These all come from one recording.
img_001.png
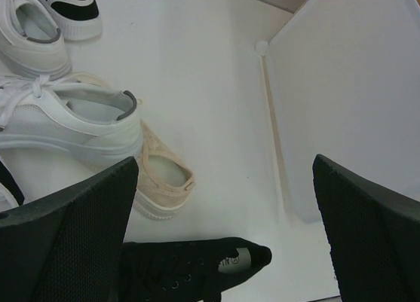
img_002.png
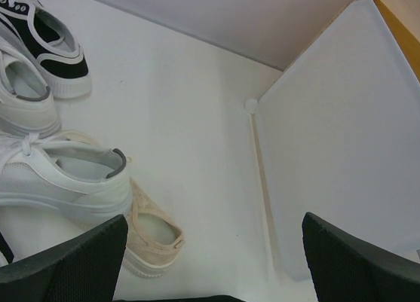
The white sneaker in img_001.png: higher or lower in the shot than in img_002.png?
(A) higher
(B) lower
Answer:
(A) higher
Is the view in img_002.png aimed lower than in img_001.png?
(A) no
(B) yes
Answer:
(A) no
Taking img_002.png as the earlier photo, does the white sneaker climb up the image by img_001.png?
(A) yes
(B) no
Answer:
(A) yes
